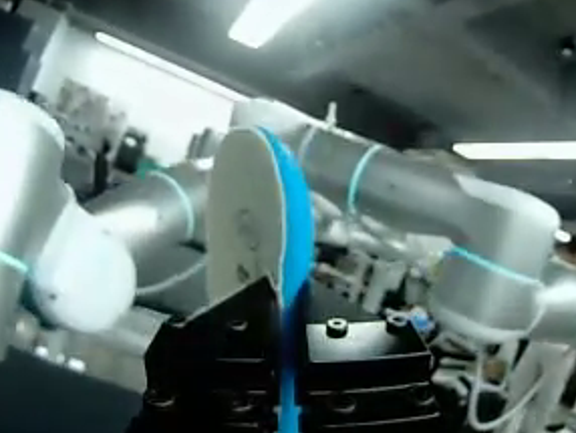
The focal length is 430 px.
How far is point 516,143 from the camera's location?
148.12 inches

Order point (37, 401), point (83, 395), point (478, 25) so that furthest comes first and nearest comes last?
1. point (478, 25)
2. point (83, 395)
3. point (37, 401)

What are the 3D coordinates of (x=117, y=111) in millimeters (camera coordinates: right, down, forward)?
(-1765, -1027, 4058)

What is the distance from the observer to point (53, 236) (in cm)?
27.3

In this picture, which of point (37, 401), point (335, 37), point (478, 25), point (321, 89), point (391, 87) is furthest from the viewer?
point (321, 89)

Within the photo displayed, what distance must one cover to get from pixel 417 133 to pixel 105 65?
349.6cm

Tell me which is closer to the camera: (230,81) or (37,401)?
(37,401)

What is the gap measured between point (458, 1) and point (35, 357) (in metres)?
2.63

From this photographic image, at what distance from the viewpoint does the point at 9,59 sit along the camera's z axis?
1.54 metres

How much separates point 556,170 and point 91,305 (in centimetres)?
509.0

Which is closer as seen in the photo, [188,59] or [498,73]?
[498,73]

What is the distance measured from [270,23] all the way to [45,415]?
8.173 ft

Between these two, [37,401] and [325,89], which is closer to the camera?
[37,401]

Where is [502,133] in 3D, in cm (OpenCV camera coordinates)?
(221.8, -76.7, 394.6)

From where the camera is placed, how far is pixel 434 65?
3218 mm

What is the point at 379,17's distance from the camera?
9.397 feet

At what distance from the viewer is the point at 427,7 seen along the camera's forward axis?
7.828ft

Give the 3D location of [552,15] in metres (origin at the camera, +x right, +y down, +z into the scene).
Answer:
(1.728, -1.199, 2.123)

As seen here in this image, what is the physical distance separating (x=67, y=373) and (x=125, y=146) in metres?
3.64

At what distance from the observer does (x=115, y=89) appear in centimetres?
406.3

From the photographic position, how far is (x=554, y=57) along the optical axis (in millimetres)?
2517

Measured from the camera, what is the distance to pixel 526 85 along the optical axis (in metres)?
2.97

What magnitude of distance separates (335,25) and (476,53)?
1165mm
